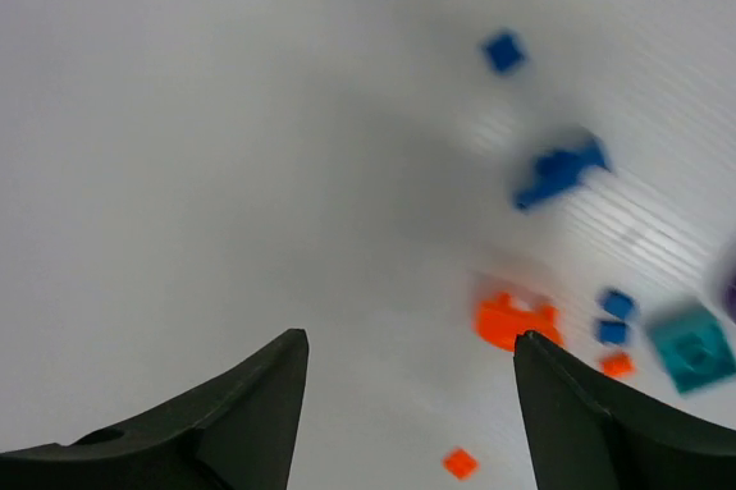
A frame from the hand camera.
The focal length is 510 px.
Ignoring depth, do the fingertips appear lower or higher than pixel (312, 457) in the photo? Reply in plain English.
In the photo, the fingertips appear higher than pixel (312, 457).
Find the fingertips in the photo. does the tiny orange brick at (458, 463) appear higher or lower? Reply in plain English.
The tiny orange brick at (458, 463) is lower in the photo.
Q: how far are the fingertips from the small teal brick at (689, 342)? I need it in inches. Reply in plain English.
The Euclidean distance from the gripper fingertips to the small teal brick at (689, 342) is 6.7 inches.
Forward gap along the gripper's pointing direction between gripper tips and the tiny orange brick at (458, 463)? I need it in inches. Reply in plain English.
Ignoring sideways offset, the tiny orange brick at (458, 463) is ahead of the fingertips along the approach axis by 1.1 inches.
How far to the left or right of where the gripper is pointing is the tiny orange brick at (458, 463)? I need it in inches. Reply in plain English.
Measured left/right from the fingertips, the tiny orange brick at (458, 463) sits 1.1 inches right.
